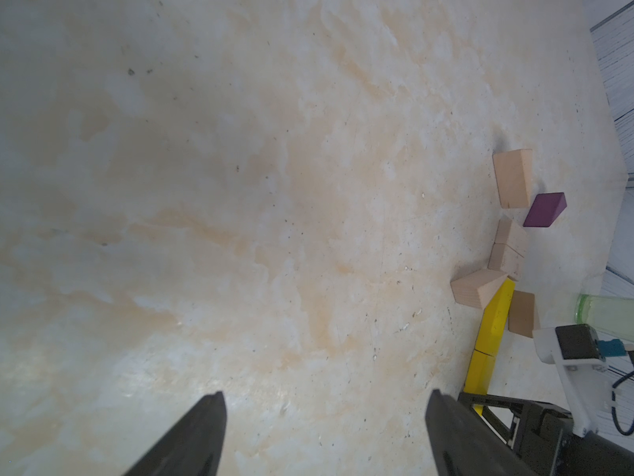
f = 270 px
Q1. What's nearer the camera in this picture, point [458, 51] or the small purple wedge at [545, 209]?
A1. point [458, 51]

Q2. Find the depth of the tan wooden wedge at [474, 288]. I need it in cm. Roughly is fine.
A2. 26 centimeters

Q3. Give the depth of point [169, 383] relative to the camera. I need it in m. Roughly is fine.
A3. 0.14 meters

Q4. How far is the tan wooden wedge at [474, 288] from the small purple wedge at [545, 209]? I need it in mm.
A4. 196 millimeters

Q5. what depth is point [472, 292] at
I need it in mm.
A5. 263 millimeters

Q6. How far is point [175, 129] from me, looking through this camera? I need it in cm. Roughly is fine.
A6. 14 centimeters

